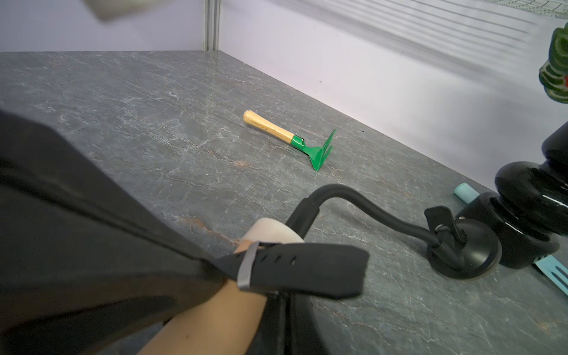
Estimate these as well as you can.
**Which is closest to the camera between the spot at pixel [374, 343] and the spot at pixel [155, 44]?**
spot at pixel [374, 343]

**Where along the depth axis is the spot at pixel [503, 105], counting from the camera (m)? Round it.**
0.39

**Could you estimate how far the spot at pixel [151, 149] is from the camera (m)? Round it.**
0.24

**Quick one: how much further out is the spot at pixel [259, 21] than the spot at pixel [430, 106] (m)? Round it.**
0.12

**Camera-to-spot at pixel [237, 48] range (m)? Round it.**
0.63

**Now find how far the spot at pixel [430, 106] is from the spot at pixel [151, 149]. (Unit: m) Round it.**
0.54

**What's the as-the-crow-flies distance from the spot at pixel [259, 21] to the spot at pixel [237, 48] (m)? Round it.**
0.11

